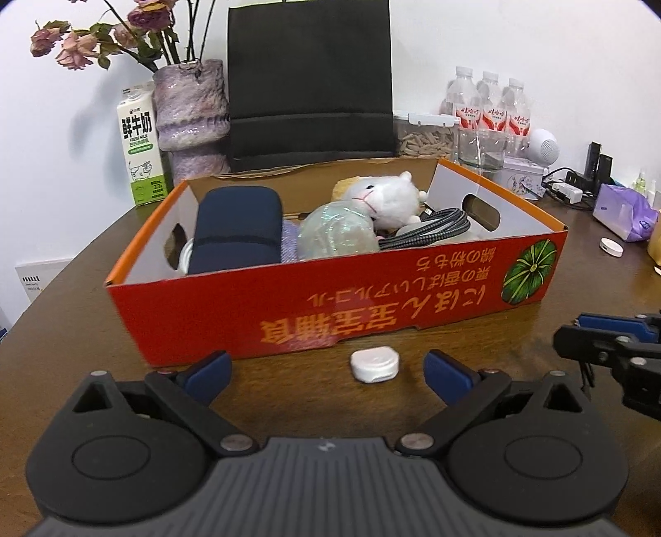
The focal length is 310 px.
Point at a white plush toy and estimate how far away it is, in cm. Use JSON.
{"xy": [388, 198], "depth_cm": 24.8}
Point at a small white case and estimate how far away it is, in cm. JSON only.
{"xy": [375, 364], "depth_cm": 16.8}
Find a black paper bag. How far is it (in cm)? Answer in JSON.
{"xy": [310, 79], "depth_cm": 39.5}
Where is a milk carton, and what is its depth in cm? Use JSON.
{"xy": [141, 149], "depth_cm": 44.8}
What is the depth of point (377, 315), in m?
0.19
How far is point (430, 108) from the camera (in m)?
0.51
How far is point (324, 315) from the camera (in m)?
0.18
